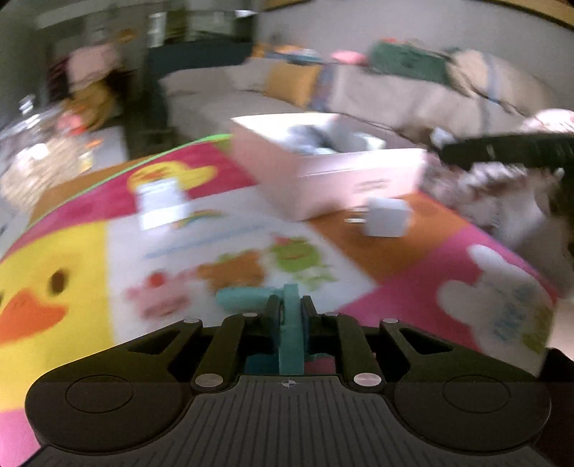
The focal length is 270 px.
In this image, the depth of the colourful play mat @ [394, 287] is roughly 0.20 m.
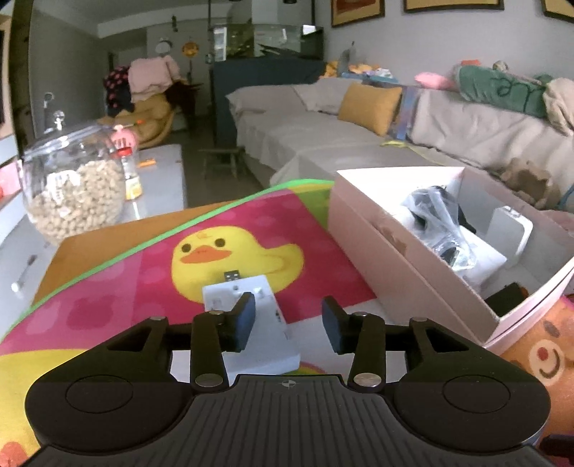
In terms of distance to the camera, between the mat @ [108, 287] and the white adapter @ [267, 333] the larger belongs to the mat.
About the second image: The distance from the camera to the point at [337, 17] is 1.68 m.
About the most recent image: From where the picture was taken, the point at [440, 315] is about 0.13 m away.
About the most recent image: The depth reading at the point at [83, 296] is 0.19 m.
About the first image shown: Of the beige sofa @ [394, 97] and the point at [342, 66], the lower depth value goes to the beige sofa @ [394, 97].
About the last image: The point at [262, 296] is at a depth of 0.18 m.
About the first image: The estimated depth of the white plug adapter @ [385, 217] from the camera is 0.25 m.
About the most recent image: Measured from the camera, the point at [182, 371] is 0.14 m away.
